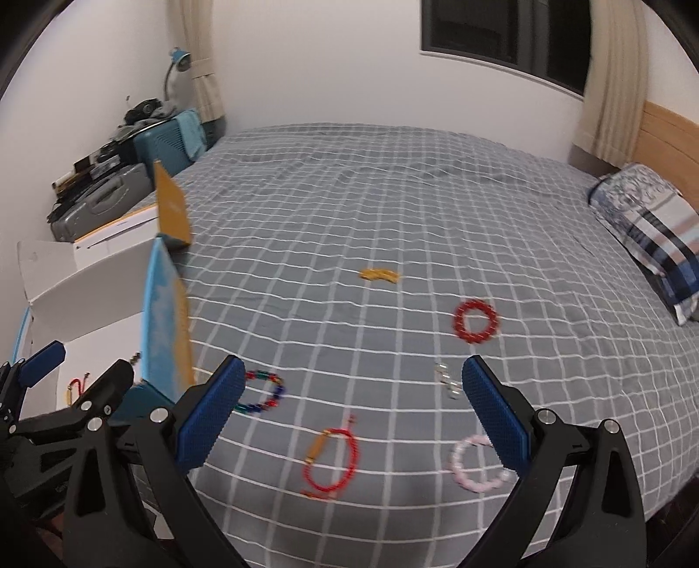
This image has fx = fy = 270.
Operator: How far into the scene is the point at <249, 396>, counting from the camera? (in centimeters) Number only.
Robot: 27.8
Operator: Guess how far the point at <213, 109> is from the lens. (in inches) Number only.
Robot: 37.2
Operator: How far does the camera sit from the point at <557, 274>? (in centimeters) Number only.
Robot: 43.5
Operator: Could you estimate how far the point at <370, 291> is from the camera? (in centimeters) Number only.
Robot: 39.9
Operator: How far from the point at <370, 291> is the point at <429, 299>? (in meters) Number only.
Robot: 0.089
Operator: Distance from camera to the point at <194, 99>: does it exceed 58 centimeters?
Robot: yes
